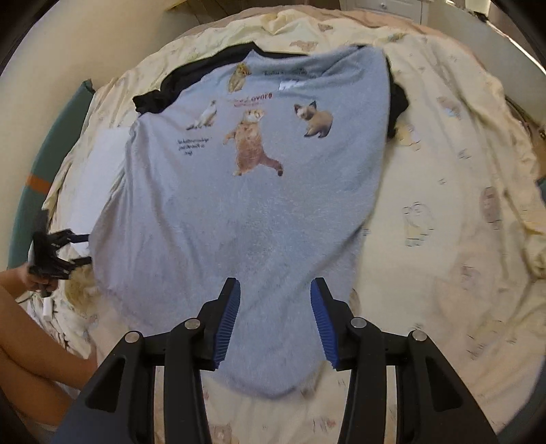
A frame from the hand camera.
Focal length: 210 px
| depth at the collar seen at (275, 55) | 33.6 cm |
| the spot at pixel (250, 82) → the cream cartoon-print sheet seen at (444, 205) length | 39.3 cm |
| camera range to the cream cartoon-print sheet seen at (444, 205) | 20.1 cm |
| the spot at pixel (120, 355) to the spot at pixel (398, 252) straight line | 26.4 cm |
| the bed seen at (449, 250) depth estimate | 18.6 cm |
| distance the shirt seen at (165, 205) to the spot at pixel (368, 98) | 36.0 cm |
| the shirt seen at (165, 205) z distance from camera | 31.1 cm |
